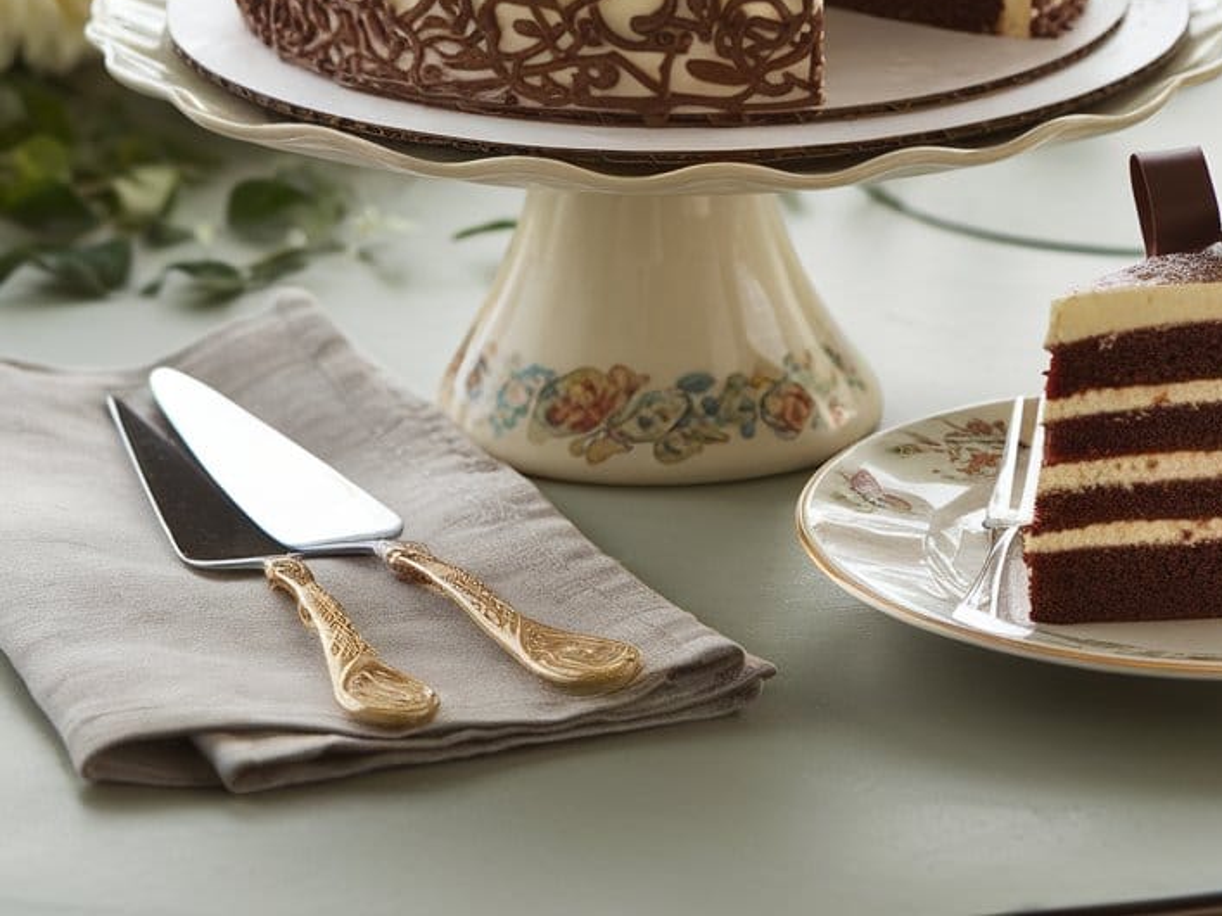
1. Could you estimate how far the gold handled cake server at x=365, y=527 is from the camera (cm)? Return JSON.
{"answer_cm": 110.0}
